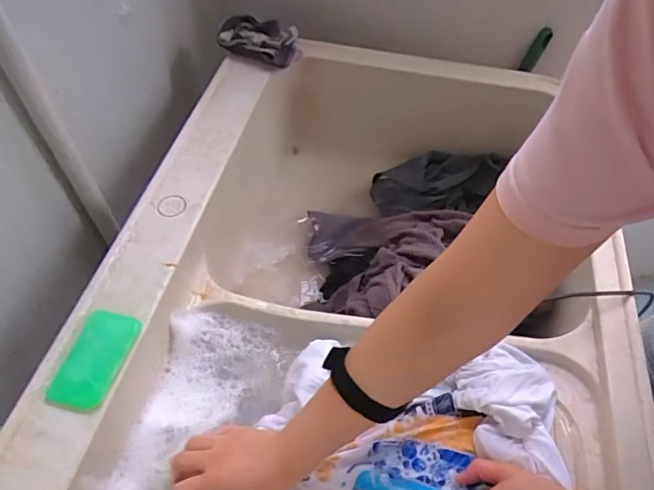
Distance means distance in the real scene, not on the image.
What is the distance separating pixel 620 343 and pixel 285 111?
0.62m

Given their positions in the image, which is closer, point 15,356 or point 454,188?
point 15,356

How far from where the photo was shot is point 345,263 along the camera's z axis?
2.473 feet

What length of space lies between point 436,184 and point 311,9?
41.8 cm

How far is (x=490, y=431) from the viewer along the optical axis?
47.7 cm

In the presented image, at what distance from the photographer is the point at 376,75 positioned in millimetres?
819

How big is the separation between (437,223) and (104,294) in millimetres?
469

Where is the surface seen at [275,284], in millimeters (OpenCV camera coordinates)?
(-77, 61, 748)

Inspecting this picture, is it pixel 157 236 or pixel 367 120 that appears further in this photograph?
pixel 367 120

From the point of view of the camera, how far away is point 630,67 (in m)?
0.22

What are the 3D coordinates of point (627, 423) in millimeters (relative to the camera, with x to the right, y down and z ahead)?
(295, 175, 450)

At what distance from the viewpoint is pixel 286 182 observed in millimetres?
917

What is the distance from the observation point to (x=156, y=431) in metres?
0.52

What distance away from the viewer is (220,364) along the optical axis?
1.889 feet

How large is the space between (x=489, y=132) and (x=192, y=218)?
0.56 m

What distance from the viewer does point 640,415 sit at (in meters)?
0.45

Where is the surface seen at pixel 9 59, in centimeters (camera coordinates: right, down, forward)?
(-32.1, -18.8, 51.6)

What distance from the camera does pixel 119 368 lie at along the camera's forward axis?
482 millimetres

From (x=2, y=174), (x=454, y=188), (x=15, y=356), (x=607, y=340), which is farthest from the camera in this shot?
(x=454, y=188)

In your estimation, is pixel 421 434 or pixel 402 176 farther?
pixel 402 176

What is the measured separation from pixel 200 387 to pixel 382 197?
1.485ft

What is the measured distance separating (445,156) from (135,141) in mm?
517

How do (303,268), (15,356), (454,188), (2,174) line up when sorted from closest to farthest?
(2,174), (15,356), (303,268), (454,188)
